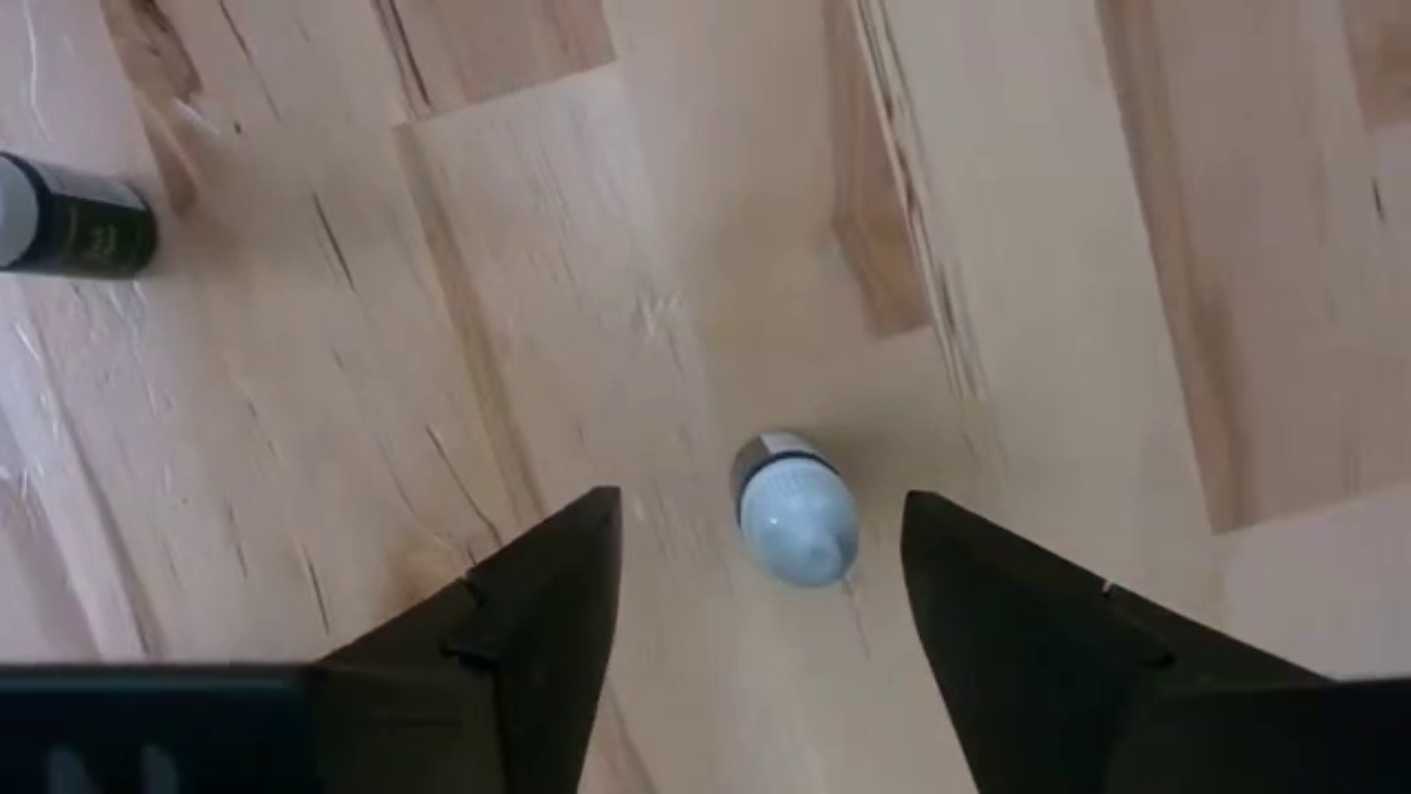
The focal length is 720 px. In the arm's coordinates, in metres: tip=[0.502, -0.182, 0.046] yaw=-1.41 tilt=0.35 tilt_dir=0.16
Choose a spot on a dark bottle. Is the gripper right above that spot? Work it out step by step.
Dark bottle: at (67, 221)
Spot straight below the gripper: (777, 527)
Error right in the picture ≈ -0.115 m
Error up in the picture ≈ 0.049 m
Picture right, in the arm's axes = (cos(yaw), sin(yaw)) = (cos(-1.41), sin(-1.41)) = (0.160, -0.987)
Picture up, in the arm's axes = (-sin(yaw), cos(yaw)) = (0.987, 0.160)
Move = error right · picture right + error up · picture up = -0.115 · (0.160, -0.987) + 0.049 · (0.987, 0.160) = (0.030, 0.121) m
Target = tip + move = (0.502, -0.182) + (0.030, 0.121) = (0.532, -0.061) m
Length of the move = √(0.030² + 0.121²) = 0.125 m
Lined up (within 0.02 m)? 0.125 ≥ 0.02, so no
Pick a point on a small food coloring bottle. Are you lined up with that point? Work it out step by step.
Small food coloring bottle: at (794, 508)
Spot straight below the gripper: (777, 527)
Error right in the picture ≈ 0.002 m
Error up in the picture ≈ 0.004 m
Picture right, in the arm's axes = (cos(yaw), sin(yaw)) = (cos(-1.41), sin(-1.41)) = (0.160, -0.987)
Picture up, in the arm's axes = (-sin(yaw), cos(yaw)) = (0.987, 0.160)
Move = error right · picture right + error up · picture up = 0.002 · (0.160, -0.987) + 0.004 · (0.987, 0.160) = (0.004, -0.001) m
Target = tip + move = (0.502, -0.182) + (0.004, -0.001) = (0.506, -0.183) m
Length of the move = √(0.004² + (-0.001)²) = 0.004 m
Lined up (within 0.02 m)? 0.004 < 0.02, so yes
